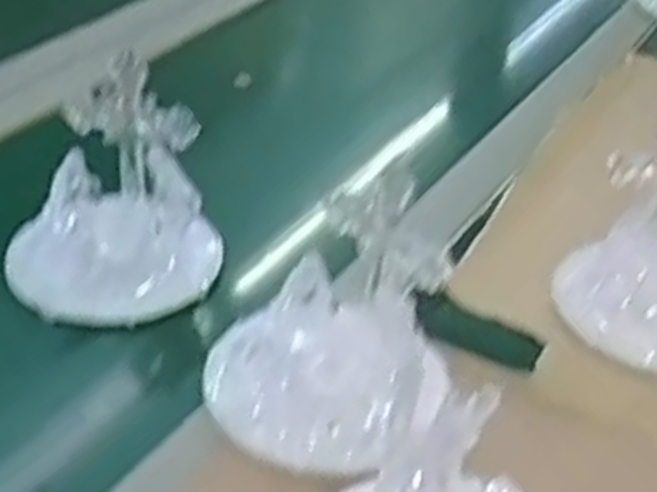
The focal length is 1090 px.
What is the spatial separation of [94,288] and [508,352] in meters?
0.252

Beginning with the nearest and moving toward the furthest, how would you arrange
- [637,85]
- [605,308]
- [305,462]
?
[305,462] → [605,308] → [637,85]

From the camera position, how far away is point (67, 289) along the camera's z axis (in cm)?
65.8

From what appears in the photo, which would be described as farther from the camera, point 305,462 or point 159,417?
point 159,417

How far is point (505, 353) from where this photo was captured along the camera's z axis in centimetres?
65.1

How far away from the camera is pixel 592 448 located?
1.886 feet

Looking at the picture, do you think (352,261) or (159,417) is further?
(159,417)

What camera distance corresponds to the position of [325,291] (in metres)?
0.588

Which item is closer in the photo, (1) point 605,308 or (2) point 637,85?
(1) point 605,308

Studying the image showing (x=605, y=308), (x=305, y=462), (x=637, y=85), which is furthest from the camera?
(x=637, y=85)

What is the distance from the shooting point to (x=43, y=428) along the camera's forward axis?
67.4cm

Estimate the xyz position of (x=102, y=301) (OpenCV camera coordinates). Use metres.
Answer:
(-0.135, 0.033, 0.654)

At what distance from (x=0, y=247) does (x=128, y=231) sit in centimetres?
7.8

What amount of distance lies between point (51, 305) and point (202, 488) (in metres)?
0.177

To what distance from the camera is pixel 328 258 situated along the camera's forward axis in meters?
0.588

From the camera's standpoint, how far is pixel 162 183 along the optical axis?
0.666m

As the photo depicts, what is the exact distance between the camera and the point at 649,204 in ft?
2.201

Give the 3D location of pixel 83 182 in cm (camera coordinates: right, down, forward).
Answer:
(-15.6, -4.0, 69.4)

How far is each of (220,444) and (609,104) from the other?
580 millimetres

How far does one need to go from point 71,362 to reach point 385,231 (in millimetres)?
235

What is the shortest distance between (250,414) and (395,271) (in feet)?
0.347

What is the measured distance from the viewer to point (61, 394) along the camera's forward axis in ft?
2.225

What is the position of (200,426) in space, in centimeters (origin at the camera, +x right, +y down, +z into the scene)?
(-6.6, 9.2, 55.9)
